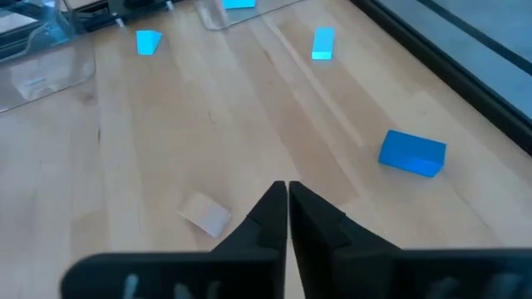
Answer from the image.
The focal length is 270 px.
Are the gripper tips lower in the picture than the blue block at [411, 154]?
yes

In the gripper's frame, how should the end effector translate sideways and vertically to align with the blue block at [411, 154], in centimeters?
right: 15.0, down: 5.3

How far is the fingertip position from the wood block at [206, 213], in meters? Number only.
0.207

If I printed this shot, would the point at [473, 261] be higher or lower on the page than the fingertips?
lower

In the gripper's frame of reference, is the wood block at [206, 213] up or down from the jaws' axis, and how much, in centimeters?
down: 11.4

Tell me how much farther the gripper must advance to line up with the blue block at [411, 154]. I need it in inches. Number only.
7.0

